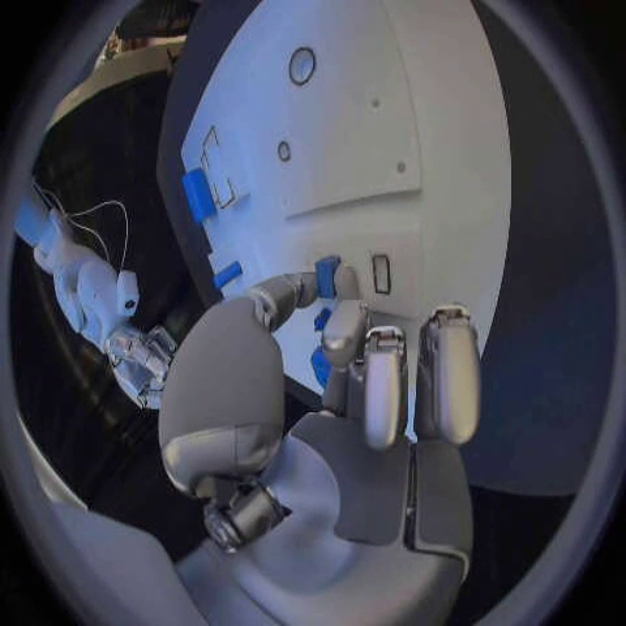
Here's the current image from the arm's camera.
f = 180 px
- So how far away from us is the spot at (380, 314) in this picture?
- 13.6 centimeters.
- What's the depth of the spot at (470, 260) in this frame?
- 7.8 centimeters.
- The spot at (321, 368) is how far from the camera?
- 20.4 centimeters.
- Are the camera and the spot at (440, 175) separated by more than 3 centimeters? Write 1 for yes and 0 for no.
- 1
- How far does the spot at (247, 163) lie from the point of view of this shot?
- 14.3 centimeters.
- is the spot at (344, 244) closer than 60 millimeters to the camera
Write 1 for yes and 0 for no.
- 0
